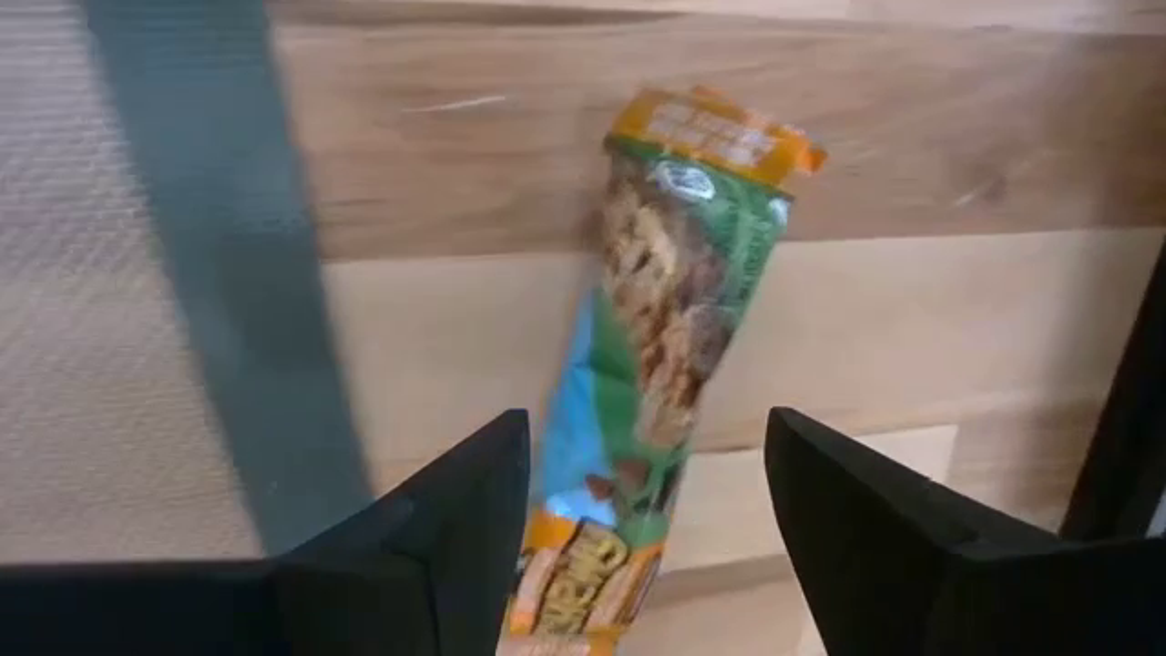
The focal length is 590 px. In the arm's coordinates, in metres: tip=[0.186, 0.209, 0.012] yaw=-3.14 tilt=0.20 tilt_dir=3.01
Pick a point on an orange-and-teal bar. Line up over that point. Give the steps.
Orange-and-teal bar: pixel (665, 347)
Going straight down, the gripper lands at: (636, 413)
Error right in the image: about 0.005 m
Error up in the image: about 0.014 m
Image right, in the arm's axes = (cos(yaw), sin(yaw)) = (cos(-3.14), sin(-3.14)) = (-1.000, -0.002)
Image up, in the arm's axes = (-sin(yaw), cos(yaw)) = (0.002, -1.000)
Move = error right * image right + error up * image up = 0.005 * (-1.000, -0.002) + 0.014 * (0.002, -1.000) = (-0.005, -0.014) m
New position = tip + move = (0.186, 0.209) + (-0.005, -0.014) = (0.181, 0.195) m
Length of the move = sqrt((-0.005)^2 + (-0.014)^2) = 0.015 m
Lined up to begin with (within 0.02 m)? 0.015 < 0.02, so yes
